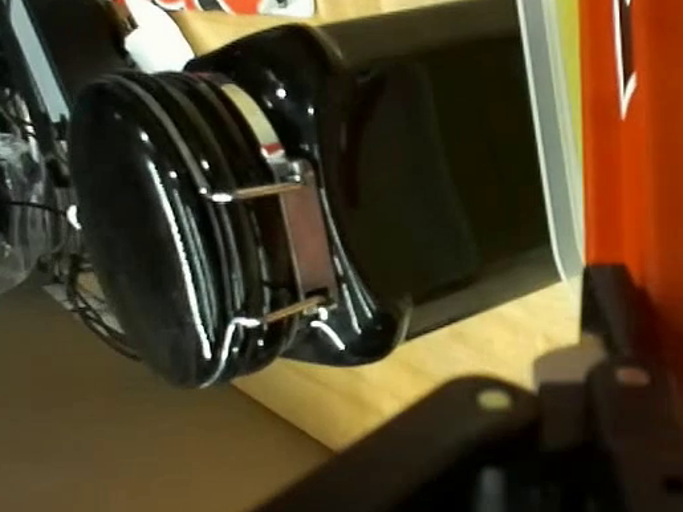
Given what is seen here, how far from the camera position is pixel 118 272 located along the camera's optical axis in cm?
34.7

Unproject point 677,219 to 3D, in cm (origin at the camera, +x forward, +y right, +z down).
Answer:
(14.4, 5.1, -0.6)

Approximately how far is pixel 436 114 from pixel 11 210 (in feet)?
2.325

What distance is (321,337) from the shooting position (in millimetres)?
331

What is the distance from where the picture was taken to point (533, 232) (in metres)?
0.349

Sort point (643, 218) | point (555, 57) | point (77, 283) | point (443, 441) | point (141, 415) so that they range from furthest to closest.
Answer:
point (77, 283) > point (141, 415) > point (555, 57) > point (643, 218) > point (443, 441)

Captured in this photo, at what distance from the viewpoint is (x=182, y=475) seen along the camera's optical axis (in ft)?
2.069

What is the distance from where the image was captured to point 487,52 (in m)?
0.344

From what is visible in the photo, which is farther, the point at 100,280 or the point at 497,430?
the point at 100,280

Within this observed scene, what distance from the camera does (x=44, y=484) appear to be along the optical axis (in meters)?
0.630

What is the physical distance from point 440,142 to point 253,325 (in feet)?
0.297

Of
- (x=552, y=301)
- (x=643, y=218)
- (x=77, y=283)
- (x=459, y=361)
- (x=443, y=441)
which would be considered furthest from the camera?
(x=77, y=283)

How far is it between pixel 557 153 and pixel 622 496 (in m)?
0.221

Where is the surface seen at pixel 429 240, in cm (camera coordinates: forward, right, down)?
(32.7, 3.0, -0.5)

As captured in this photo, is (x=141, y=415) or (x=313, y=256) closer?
(x=313, y=256)

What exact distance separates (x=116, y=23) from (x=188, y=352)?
480mm

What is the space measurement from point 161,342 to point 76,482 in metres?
0.330

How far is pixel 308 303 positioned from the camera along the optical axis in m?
0.304

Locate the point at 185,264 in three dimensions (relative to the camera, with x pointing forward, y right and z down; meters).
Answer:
(0.305, -0.046, 0.002)

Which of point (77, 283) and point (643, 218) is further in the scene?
point (77, 283)

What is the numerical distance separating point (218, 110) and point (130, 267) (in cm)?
6.3

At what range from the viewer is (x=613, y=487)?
9.7cm

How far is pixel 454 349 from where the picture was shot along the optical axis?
1.643 feet
